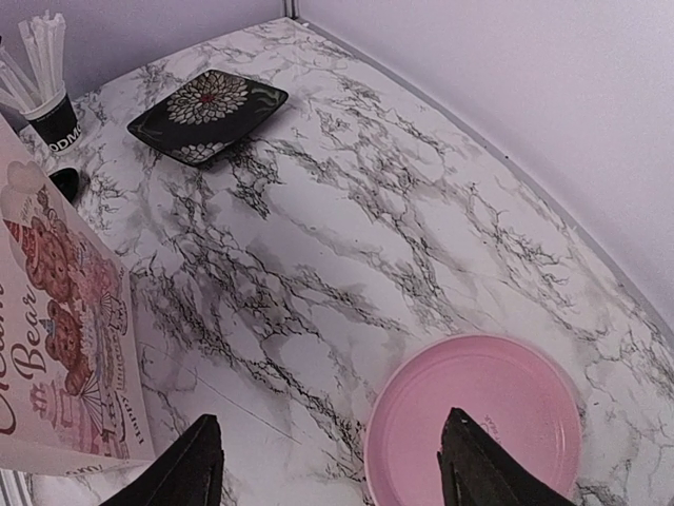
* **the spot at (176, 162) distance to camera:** 46.5 cm
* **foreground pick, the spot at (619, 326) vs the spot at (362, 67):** The spot at (619, 326)
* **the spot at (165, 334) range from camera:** 33.0 cm
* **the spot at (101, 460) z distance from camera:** 19.0 cm
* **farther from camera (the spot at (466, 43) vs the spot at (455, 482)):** The spot at (466, 43)
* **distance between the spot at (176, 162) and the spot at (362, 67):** 36.9 cm
